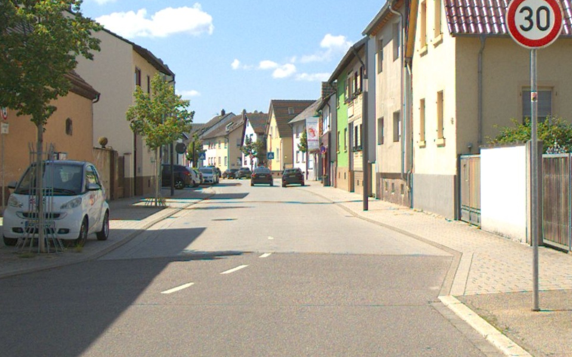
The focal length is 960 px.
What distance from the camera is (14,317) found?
397 inches

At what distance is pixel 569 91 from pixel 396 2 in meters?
9.30

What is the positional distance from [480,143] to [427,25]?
18.9 feet

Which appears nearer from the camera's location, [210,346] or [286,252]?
[210,346]

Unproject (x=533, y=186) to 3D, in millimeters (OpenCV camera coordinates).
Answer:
(4538, 144, 17465)

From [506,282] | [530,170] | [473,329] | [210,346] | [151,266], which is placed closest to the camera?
[210,346]

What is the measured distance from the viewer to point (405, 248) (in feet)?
55.5

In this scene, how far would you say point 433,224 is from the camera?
76.3 ft

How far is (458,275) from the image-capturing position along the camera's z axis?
43.3 ft

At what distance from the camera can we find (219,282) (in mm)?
12691

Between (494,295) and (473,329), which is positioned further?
(494,295)

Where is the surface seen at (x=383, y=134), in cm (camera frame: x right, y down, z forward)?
(423, -182, 4164)

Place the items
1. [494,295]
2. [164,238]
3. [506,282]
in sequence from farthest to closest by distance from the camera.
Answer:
[164,238] > [506,282] > [494,295]

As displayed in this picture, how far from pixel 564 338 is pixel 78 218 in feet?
37.5

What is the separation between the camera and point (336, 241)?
18.5 meters

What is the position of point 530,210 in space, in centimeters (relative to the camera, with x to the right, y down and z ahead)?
(454, 57, 1770)

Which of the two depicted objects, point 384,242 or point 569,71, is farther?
point 569,71

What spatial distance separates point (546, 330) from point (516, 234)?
32.9ft

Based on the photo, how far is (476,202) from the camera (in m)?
23.5

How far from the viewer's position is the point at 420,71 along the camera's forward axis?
104ft

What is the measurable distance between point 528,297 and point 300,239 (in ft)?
27.7

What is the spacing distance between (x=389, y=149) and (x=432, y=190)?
8940 millimetres

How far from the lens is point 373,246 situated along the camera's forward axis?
17.4 m
